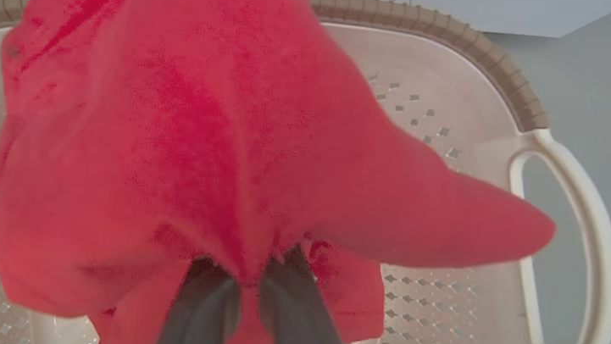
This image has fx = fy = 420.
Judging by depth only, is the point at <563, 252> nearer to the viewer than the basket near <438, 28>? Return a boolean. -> False
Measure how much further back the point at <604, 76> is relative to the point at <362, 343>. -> 13.1cm
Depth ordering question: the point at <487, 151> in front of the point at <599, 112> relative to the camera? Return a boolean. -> True
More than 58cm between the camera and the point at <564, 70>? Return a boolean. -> False
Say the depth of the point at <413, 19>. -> 20.1cm
